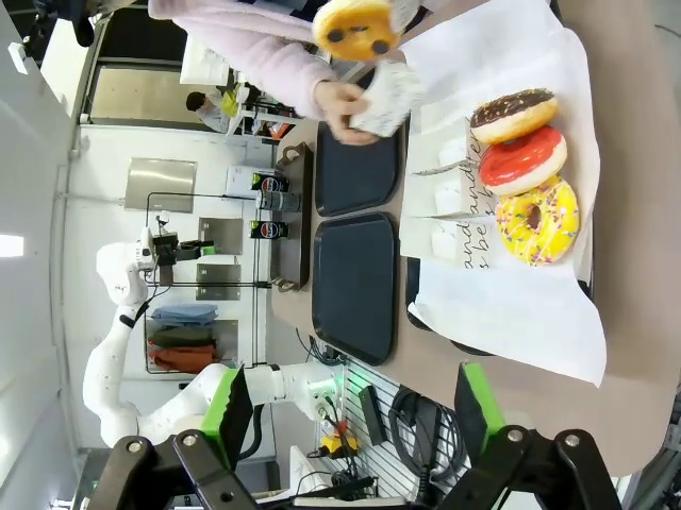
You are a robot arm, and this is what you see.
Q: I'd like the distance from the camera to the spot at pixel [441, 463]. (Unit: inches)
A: About 27.3 inches
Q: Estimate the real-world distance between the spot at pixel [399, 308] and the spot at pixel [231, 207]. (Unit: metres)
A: About 3.775 metres
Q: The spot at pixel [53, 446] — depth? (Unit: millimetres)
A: About 2705 millimetres
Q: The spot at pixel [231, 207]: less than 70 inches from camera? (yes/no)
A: No
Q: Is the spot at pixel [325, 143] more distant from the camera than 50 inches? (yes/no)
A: No
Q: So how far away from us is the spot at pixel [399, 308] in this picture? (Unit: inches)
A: About 23.9 inches
